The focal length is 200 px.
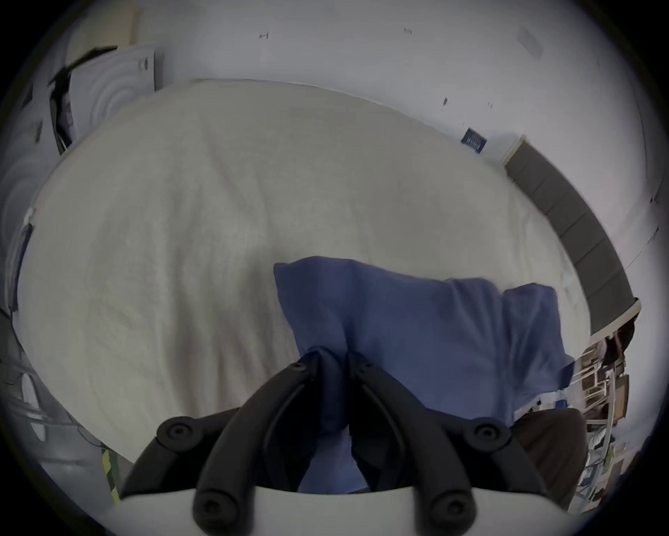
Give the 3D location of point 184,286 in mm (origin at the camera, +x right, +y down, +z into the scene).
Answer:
(-99, 12, 106)

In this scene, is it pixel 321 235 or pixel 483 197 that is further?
pixel 483 197

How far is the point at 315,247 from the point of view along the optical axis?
0.157 m

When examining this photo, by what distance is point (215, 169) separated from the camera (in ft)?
0.517

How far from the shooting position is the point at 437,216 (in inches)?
10.50

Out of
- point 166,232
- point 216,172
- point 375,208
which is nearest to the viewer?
point 166,232

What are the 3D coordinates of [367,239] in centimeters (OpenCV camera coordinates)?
(3.0, -2.8, 18.3)

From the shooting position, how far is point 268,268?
0.135 metres

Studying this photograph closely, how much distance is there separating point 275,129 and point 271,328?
0.265m

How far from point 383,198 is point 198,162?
21.6 cm

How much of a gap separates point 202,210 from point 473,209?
1.600 ft

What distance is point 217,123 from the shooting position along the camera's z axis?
0.198 meters

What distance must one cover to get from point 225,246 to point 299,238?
5.8 centimetres

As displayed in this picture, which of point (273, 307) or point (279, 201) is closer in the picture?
point (273, 307)

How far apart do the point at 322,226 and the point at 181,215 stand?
12.2 centimetres

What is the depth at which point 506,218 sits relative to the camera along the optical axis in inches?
19.29

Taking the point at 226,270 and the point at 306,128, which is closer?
the point at 226,270

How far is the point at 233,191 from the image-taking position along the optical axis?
153mm

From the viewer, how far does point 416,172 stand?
0.324 m

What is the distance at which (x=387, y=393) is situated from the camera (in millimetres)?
66

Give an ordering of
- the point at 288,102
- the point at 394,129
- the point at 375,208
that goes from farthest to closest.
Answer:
1. the point at 394,129
2. the point at 288,102
3. the point at 375,208

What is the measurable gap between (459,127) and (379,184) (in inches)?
45.07

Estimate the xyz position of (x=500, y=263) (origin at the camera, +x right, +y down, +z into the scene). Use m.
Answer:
(0.324, -0.010, 0.299)
